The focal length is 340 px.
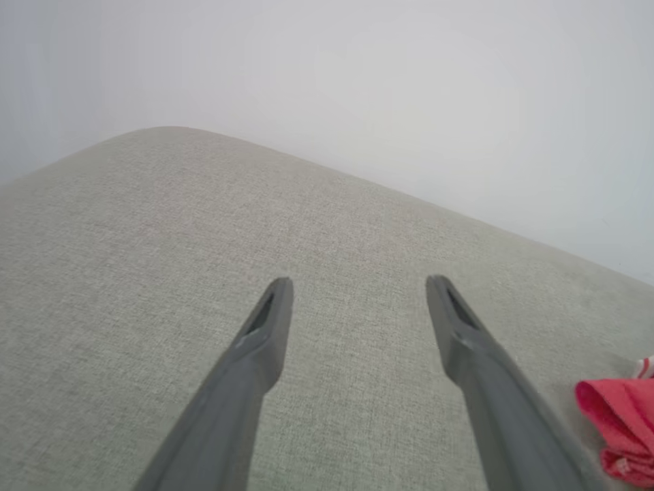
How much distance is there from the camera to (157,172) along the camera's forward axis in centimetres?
34.3

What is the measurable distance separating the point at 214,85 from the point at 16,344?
483 millimetres

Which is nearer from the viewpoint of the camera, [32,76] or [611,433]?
[611,433]

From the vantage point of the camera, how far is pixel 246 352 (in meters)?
0.080

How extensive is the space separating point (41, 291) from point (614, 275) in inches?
22.93

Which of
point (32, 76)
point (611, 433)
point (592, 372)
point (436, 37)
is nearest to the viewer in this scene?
point (611, 433)

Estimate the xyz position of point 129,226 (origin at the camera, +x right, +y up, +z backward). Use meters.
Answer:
(-0.149, 0.015, -0.268)

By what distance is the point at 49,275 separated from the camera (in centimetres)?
22.0

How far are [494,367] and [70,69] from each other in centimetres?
76.1

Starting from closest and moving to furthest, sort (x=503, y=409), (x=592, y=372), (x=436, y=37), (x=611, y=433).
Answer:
(x=503, y=409), (x=611, y=433), (x=592, y=372), (x=436, y=37)

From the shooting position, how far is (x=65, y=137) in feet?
2.137

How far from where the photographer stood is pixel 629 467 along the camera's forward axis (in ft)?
0.570

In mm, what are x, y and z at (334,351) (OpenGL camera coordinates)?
(5, -66, -212)

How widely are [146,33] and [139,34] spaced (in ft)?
0.044

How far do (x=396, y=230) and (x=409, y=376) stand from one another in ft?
0.544

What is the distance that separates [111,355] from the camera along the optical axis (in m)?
0.186

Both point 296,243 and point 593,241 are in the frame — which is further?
point 593,241

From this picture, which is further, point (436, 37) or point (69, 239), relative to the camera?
point (436, 37)

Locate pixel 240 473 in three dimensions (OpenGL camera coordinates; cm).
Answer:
(-1.6, -4.2, -6.4)

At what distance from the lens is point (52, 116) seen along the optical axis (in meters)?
0.633

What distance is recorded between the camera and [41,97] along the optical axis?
24.23 inches

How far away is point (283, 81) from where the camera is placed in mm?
532

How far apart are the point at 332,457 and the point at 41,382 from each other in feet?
0.475
